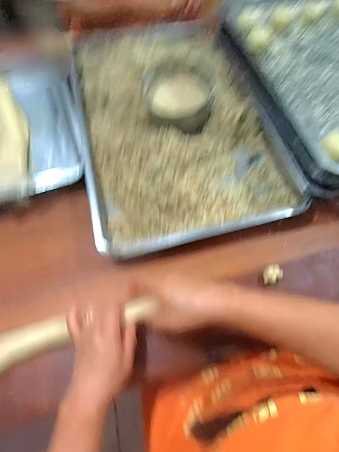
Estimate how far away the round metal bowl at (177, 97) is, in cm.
55.4
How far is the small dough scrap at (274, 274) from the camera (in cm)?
48.0
